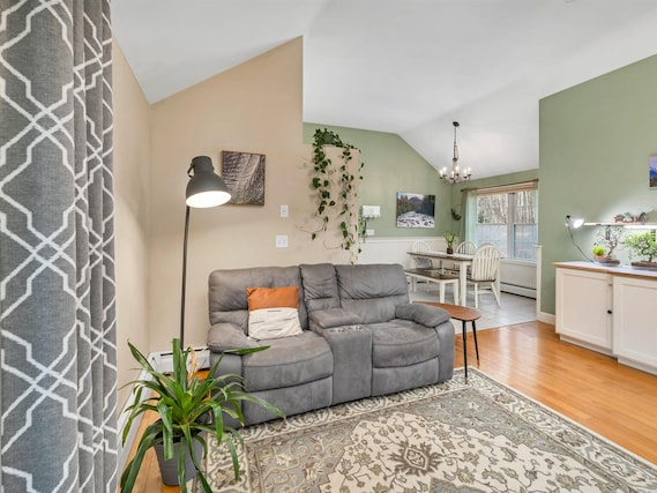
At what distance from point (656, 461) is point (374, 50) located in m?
4.03

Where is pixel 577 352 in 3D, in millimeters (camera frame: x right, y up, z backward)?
(2508, -1066, -3277)

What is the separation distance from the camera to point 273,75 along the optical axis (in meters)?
3.24

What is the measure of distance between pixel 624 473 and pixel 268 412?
1.94 m

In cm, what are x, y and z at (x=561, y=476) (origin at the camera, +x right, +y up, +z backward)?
(117, -115, -164)

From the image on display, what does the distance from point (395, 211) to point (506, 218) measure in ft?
7.16

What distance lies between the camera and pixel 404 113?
19.1ft

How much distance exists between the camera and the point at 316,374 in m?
2.21

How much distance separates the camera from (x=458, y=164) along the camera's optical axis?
684 cm

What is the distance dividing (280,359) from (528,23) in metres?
3.64

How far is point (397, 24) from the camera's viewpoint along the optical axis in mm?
3164

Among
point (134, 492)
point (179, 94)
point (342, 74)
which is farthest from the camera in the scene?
point (342, 74)

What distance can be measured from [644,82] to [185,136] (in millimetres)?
4503

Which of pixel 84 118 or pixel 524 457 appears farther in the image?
pixel 524 457

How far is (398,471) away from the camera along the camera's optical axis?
1.70 m

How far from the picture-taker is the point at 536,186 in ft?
18.7

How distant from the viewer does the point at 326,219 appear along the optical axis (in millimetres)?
3433

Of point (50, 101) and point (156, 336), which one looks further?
point (156, 336)

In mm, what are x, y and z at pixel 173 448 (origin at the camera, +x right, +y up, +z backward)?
(-705, -924, -1569)

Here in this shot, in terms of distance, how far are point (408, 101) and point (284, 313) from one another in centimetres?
412

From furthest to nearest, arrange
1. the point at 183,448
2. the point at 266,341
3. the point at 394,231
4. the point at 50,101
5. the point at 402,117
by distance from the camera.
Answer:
the point at 394,231 → the point at 402,117 → the point at 266,341 → the point at 183,448 → the point at 50,101

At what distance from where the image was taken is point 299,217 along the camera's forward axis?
3342 mm

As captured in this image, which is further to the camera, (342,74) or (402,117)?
(402,117)
